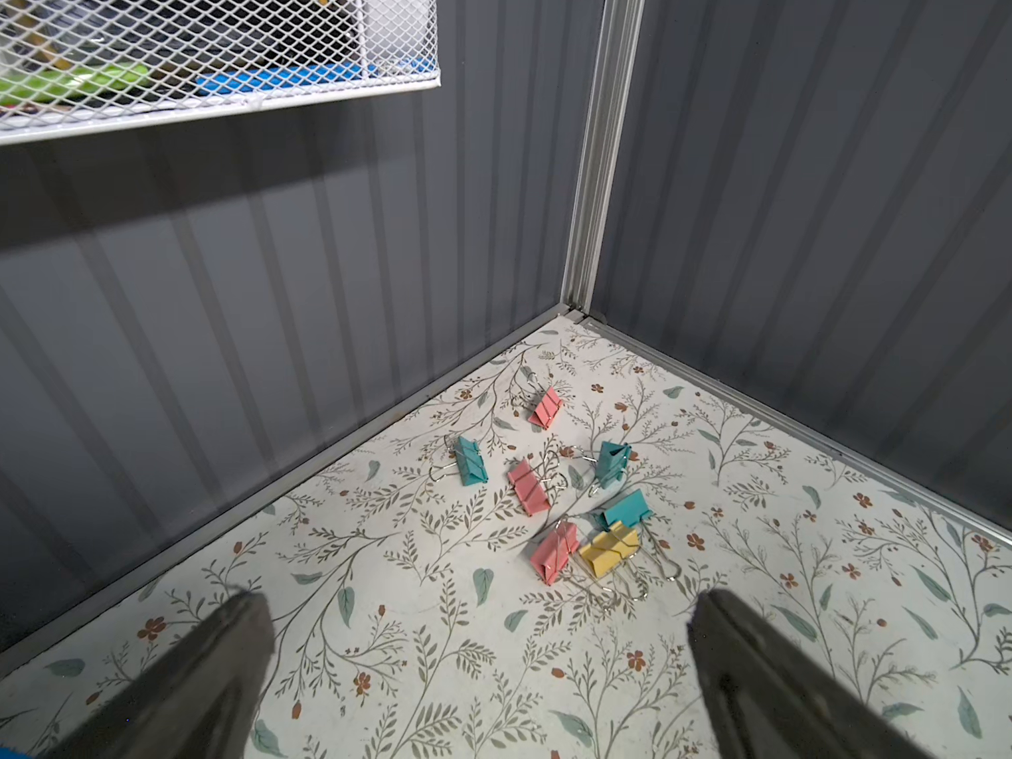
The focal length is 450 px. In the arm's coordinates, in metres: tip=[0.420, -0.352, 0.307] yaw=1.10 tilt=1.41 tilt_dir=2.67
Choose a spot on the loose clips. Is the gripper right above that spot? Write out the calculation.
Loose clips: pixel (526, 487)
Where the gripper would land: below the image
Gap right in the image: about 0.044 m
Gap up in the image: about 0.248 m
Image right, in the arm's axes = (cos(yaw), sin(yaw)) = (cos(1.10), sin(1.10)) = (0.454, 0.891)
Image up, in the arm's axes = (-sin(yaw), cos(yaw)) = (-0.891, 0.454)
Move = gap right * image right + gap up * image up = 0.044 * (0.454, 0.891) + 0.248 * (-0.891, 0.454) = (-0.201, 0.152) m
Target = tip + move = (0.420, -0.352) + (-0.201, 0.152) = (0.219, -0.200) m
Length of the move = sqrt((-0.201)^2 + 0.152^2) = 0.252 m
Lined up (within 0.02 m)? 0.252 >= 0.02, so no
